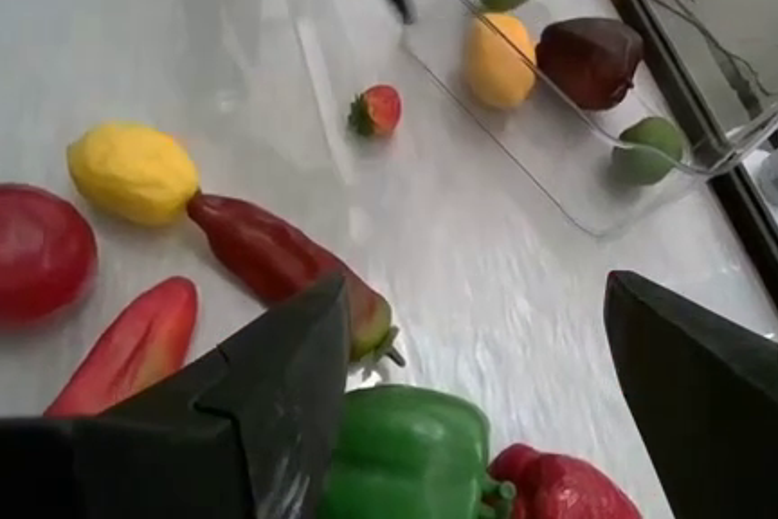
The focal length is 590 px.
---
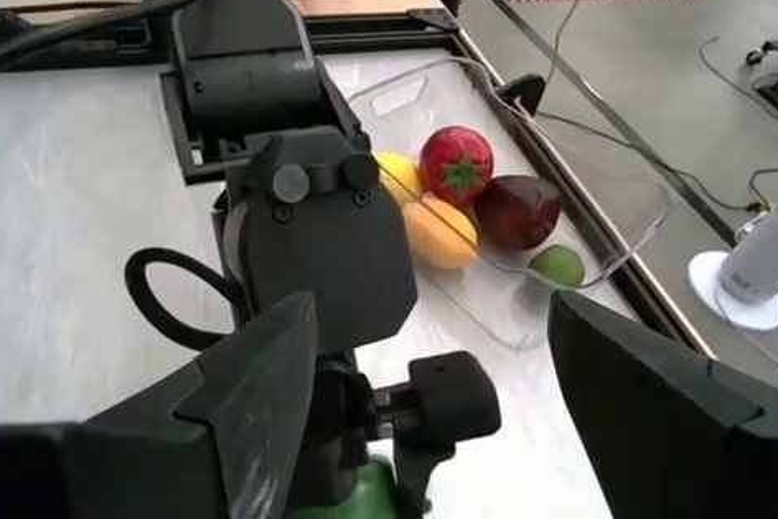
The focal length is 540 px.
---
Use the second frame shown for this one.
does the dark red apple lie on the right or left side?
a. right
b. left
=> a.
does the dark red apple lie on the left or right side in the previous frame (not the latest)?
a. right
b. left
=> b.
